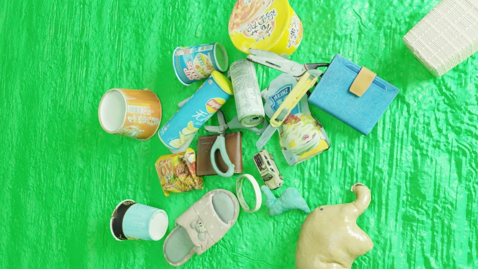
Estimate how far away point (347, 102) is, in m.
0.615
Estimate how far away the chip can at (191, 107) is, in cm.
81.6
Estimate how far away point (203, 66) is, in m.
0.779
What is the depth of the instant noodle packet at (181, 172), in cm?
87.5
